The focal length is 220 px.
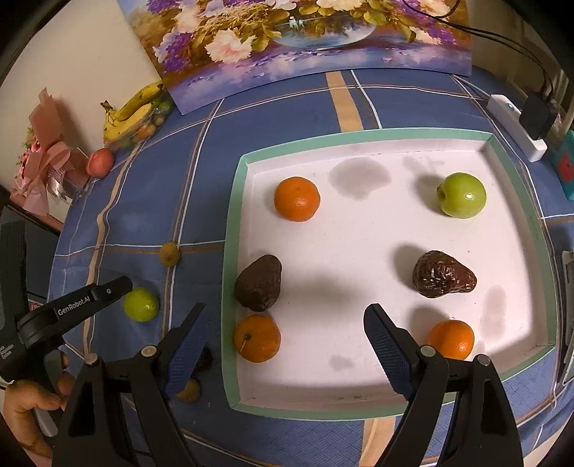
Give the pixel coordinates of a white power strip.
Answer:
[517, 125]

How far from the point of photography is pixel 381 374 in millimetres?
133

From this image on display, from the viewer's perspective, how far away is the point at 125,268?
0.815 feet

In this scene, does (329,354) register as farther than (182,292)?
No

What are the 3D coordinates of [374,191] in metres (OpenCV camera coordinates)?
(0.080, -0.050, 0.184)

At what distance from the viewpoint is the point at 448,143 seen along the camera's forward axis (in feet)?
0.547

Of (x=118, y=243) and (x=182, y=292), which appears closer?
(x=182, y=292)

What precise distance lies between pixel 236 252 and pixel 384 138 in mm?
175

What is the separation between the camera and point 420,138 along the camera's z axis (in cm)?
17.2

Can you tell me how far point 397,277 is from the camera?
15.5 centimetres

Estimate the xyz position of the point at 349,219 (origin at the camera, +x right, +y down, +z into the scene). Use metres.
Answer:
(0.055, -0.023, 0.182)

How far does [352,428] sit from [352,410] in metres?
0.029

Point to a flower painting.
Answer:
[305,39]

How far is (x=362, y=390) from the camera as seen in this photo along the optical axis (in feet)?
0.435

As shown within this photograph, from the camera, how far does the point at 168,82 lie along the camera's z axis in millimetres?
289

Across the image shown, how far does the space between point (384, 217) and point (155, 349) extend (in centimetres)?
18.3

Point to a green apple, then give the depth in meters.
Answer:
(461, 195), 0.128 meters

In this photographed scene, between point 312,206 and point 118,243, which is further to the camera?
point 118,243

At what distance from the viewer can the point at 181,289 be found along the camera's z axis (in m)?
0.209

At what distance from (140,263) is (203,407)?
0.625 ft
